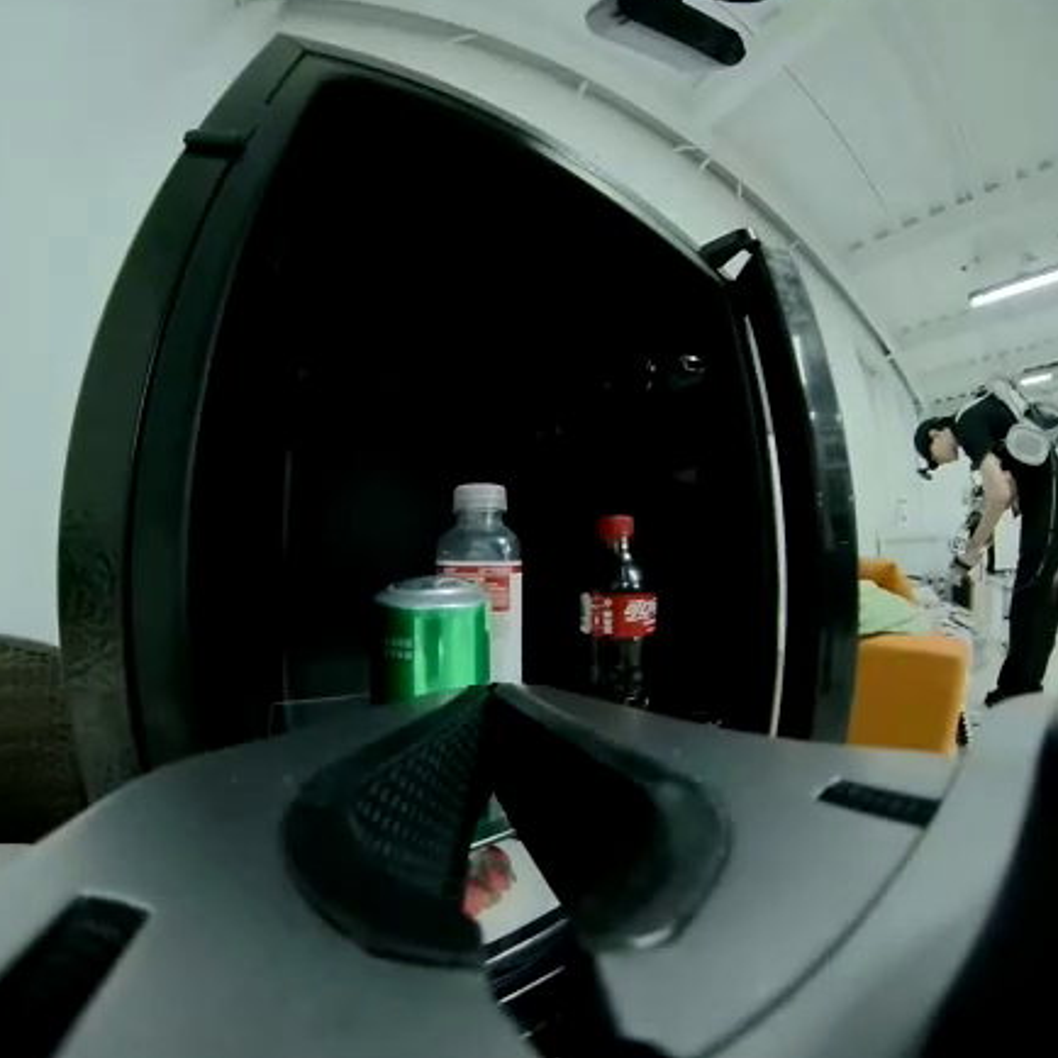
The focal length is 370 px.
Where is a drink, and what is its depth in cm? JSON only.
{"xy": [615, 608], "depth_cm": 26.6}
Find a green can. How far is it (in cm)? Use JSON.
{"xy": [432, 647], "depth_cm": 17.5}
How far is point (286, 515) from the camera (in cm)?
34.5
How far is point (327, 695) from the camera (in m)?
0.341
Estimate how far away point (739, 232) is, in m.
0.232
